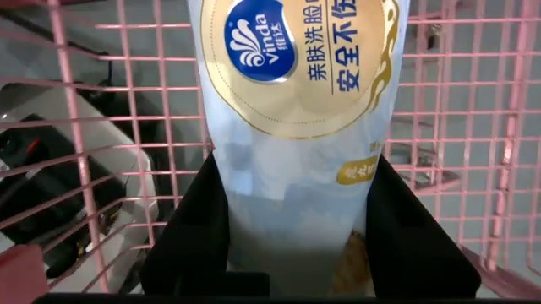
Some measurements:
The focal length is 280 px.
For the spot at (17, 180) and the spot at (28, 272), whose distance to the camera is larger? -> the spot at (17, 180)
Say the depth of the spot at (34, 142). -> 63.9 centimeters
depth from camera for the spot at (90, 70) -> 75.2 centimeters
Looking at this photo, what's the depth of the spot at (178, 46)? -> 78.7 centimeters
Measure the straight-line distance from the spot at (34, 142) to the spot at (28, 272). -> 66.3 centimeters
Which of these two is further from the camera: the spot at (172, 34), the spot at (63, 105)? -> the spot at (172, 34)
